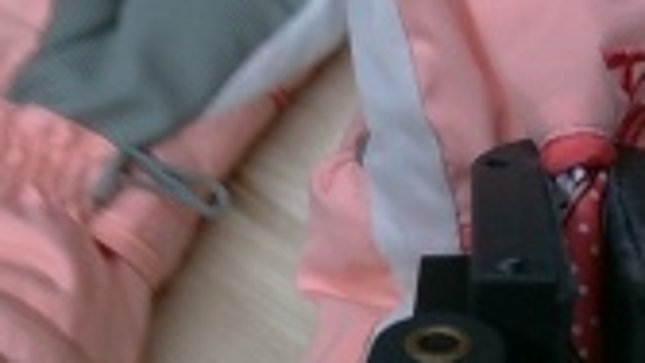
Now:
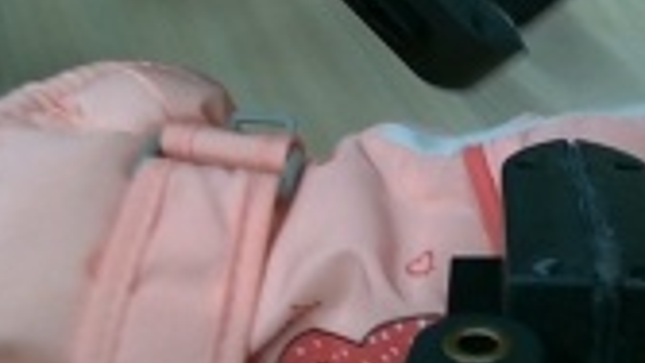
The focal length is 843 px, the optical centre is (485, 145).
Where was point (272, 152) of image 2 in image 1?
moved
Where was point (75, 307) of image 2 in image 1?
out of view
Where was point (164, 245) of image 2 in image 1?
out of view
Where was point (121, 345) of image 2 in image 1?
out of view
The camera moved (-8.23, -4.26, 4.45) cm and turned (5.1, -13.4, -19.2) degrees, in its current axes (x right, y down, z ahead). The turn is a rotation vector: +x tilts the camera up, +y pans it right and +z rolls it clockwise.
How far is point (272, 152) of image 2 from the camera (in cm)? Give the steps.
Same point in image 1: it moved, so can't triangulate
Depth by eye ≈ 11.9 cm
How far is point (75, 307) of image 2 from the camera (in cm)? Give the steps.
Same point in image 1: out of view, so can't triangulate
Depth by eye ≈ 9.7 cm
